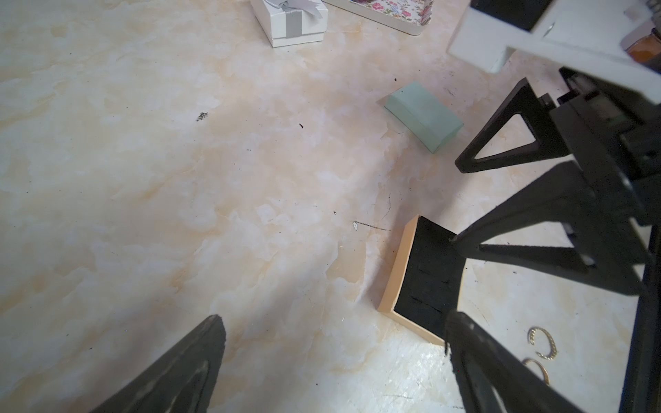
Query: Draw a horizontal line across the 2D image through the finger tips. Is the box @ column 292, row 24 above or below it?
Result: above
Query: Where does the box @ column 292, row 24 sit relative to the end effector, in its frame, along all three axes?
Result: left 4.9 cm, up 13.6 cm and forward 27.8 cm
